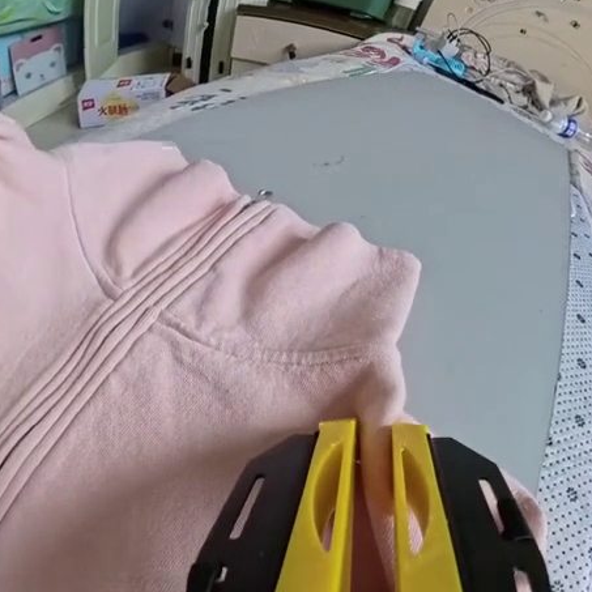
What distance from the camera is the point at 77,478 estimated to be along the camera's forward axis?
6.07 inches

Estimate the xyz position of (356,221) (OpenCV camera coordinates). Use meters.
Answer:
(0.055, -0.072, 0.354)

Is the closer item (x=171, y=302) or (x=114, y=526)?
(x=114, y=526)

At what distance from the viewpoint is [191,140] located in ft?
1.49

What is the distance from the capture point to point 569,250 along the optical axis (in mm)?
431

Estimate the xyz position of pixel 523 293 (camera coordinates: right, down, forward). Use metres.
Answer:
(0.226, -0.017, 0.330)

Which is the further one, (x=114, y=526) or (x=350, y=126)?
(x=350, y=126)

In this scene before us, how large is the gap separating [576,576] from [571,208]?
630mm

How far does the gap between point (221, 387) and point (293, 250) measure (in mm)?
123

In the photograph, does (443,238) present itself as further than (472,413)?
Yes

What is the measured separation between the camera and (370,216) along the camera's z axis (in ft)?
1.20

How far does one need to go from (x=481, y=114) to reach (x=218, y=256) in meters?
0.87

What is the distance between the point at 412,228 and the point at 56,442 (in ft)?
1.12

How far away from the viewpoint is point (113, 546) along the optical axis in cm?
13.5

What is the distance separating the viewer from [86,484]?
0.15 m

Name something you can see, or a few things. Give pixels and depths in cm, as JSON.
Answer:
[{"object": "grey board", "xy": [425, 216], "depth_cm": 38.6}, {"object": "pink long sleeve", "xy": [136, 346], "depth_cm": 20.7}]

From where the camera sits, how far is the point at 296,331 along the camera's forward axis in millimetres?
231

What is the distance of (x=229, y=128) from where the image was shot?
19.19 inches
